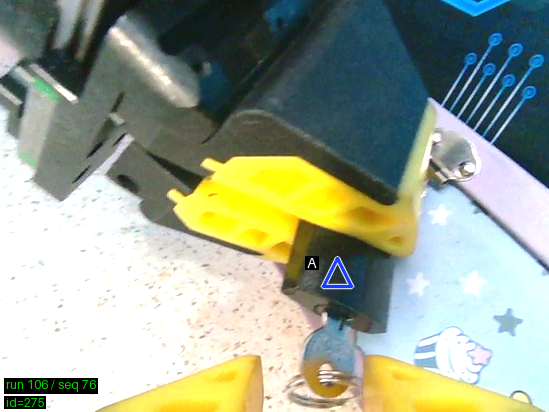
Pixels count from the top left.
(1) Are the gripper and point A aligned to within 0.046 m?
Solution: yes
